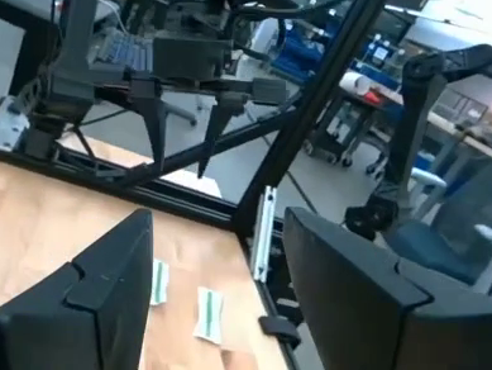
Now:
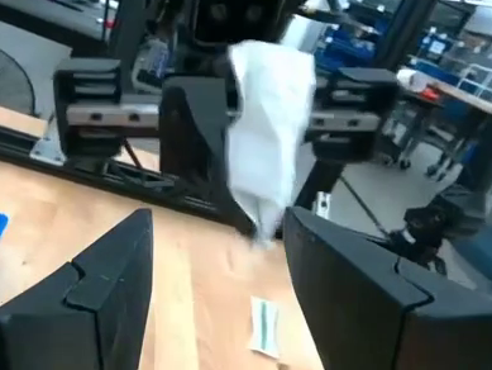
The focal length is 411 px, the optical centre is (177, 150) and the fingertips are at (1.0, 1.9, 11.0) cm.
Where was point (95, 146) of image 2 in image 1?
[48, 132]
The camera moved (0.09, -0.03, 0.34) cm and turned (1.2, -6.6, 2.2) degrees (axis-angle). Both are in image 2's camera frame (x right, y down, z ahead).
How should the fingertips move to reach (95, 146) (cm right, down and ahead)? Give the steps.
Match in image 1: (48, 132)
Lens distortion: small
Without the rotation = (48, 132) rotated by (-1.2, 6.6, -2.2) degrees = (98, 145)
Shift in x = 98 - 95 = 3 px, too small to triangulate
Depth by eye: about 23.3 cm
Right of the camera = (x - centre x) * depth / focal length = (95 - 177) * 23.3 / 411 = -4.6 cm
Down from the camera = (y - centre y) * depth / focal length = (146 - 150) * 23.3 / 411 = -0.2 cm
From the fingertips = (right, down, depth) - fingertips = (-4.6, -0.2, 23.3) - (1.0, 1.9, 11.0) = (-5.6, -2.1, 12.3) cm
Between the fingers? no
